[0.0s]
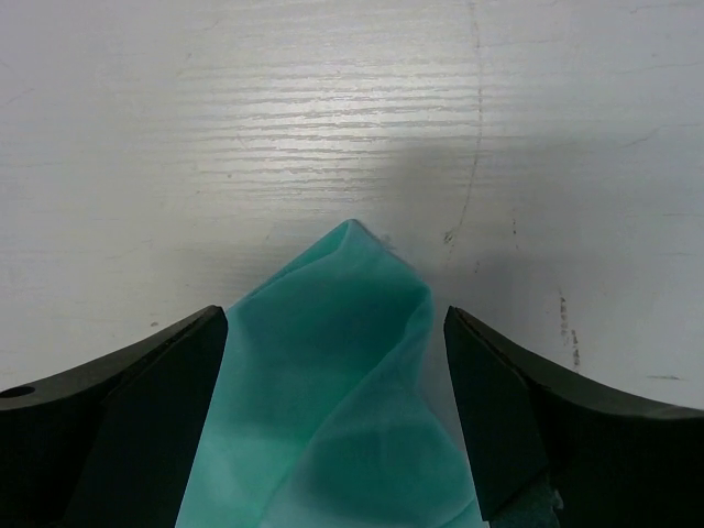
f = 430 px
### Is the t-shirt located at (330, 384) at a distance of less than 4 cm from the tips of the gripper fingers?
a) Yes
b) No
a) Yes

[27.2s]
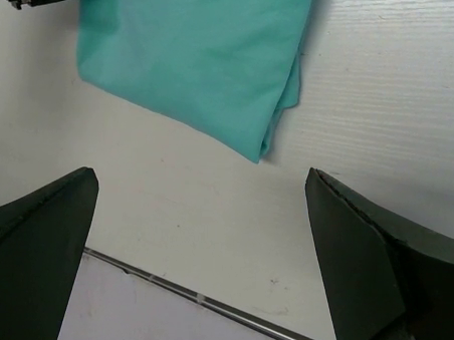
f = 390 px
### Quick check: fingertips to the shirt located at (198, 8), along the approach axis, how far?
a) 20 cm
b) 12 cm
a) 20 cm

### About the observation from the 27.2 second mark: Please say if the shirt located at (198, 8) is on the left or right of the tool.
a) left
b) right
a) left

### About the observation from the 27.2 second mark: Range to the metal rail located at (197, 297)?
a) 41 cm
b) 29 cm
a) 41 cm

